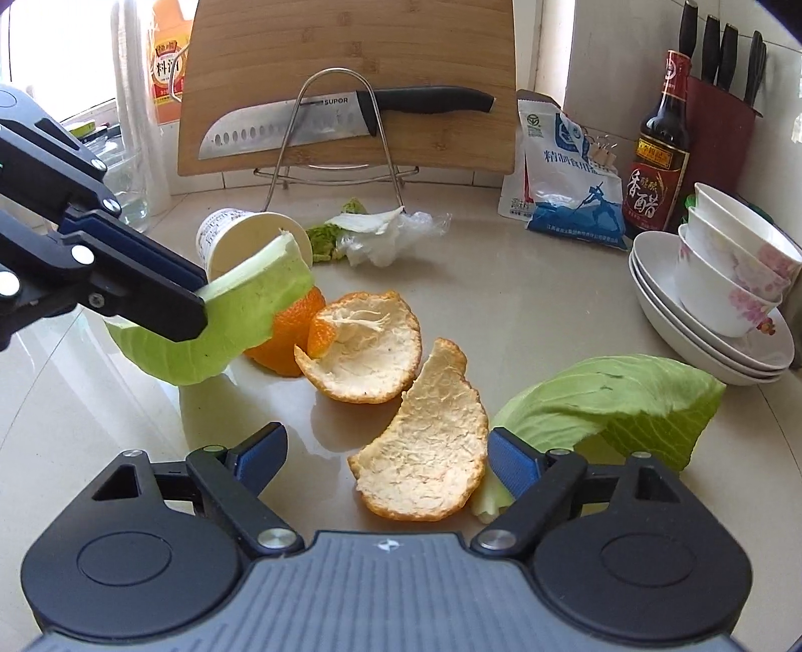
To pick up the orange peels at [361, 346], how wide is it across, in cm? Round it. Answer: About 7 cm, judging by the image.
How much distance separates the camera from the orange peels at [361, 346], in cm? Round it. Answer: I'd say 20 cm.
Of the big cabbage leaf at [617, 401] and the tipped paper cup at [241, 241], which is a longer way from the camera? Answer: The tipped paper cup is more distant.
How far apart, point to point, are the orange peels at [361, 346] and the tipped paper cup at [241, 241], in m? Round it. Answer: Best guess: 0.10 m.
